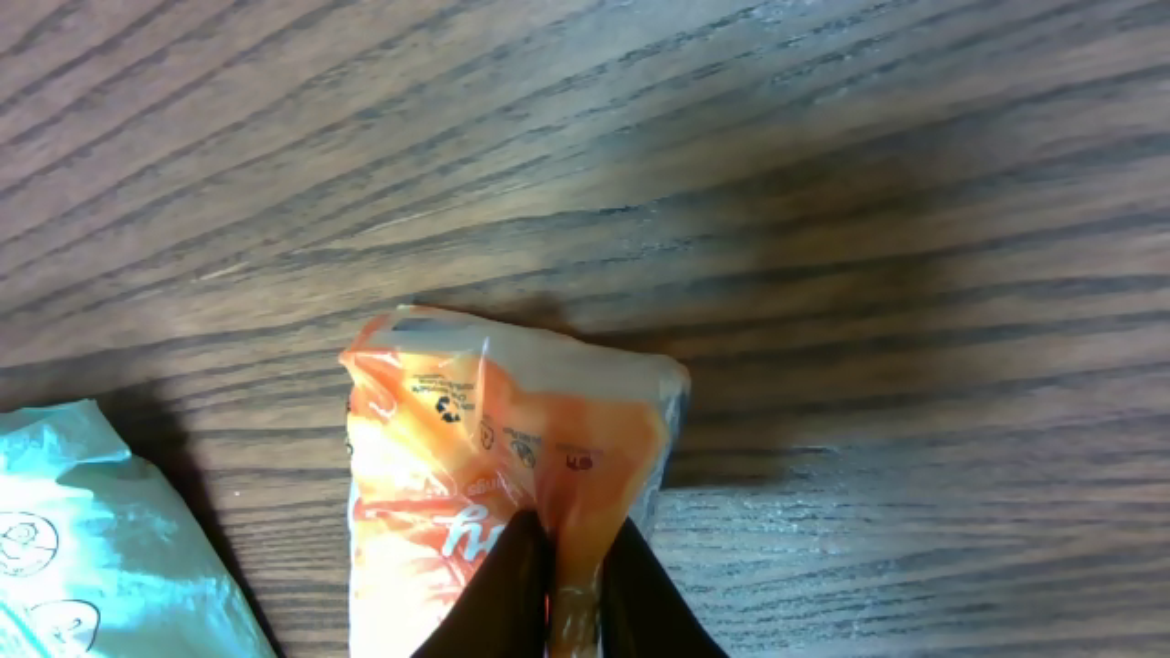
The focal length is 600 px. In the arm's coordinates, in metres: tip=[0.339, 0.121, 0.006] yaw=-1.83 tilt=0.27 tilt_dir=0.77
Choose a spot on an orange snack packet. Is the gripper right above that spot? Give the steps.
Orange snack packet: pixel (514, 419)
Going straight down, the gripper lands at: (578, 544)
Gap right in the image ≈ -0.010 m
Gap up in the image ≈ 0.021 m
Image right, in the arm's axes = (cos(yaw), sin(yaw)) = (cos(-1.83), sin(-1.83)) = (-0.256, -0.967)
Image up, in the arm's axes = (-sin(yaw), cos(yaw)) = (0.967, -0.256)
Move = gap right · image right + gap up · image up = -0.010 · (-0.256, -0.967) + 0.021 · (0.967, -0.256) = (0.023, 0.004) m
Target = tip + move = (0.339, 0.121) + (0.023, 0.004) = (0.362, 0.125) m
Length of the move = √(0.023² + 0.004²) = 0.023 m
Lined up (within 0.02 m)? 0.023 ≥ 0.02, so no
